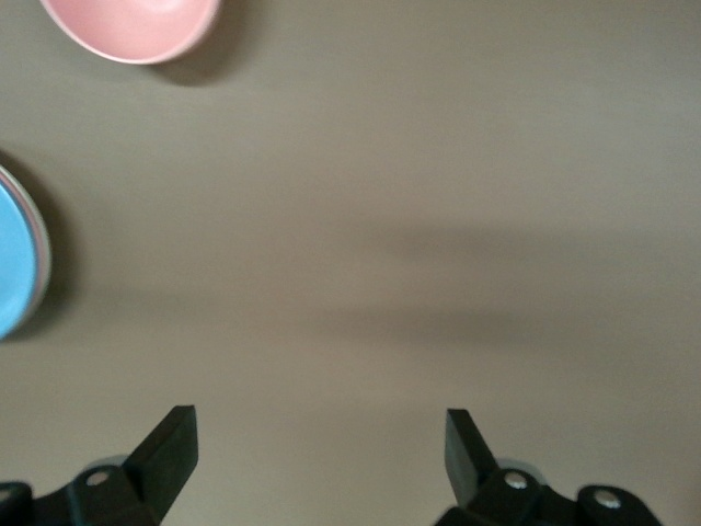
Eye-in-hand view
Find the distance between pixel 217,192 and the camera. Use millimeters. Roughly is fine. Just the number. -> 400
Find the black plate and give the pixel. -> Black plate not found
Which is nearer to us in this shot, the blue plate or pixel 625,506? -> pixel 625,506
